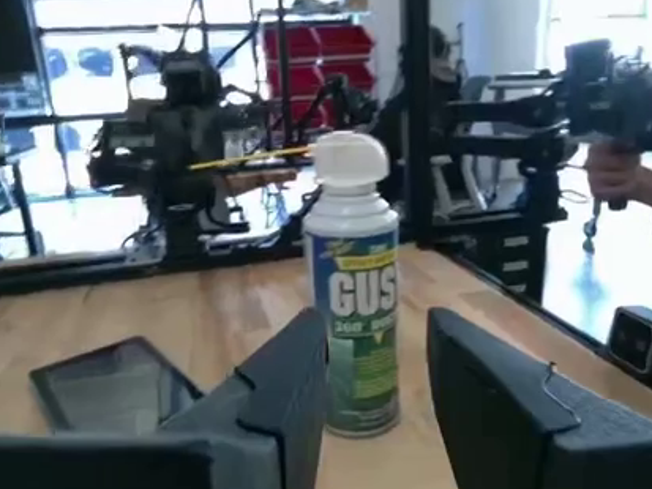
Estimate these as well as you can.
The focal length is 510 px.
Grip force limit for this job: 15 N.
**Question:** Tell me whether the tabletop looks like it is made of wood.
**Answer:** Yes, it looks wooden.

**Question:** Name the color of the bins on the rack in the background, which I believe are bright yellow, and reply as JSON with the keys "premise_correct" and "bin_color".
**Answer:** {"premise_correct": false, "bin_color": "red"}

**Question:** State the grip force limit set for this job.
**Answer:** 15 N

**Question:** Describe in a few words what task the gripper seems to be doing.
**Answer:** Reaching to grasp a spray can

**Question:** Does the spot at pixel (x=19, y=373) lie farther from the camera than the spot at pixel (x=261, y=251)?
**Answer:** No

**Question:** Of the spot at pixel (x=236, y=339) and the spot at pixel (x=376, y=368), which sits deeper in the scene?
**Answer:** spot at pixel (x=236, y=339)

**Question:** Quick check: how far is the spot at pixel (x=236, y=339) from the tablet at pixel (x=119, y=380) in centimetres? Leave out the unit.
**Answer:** 11.7

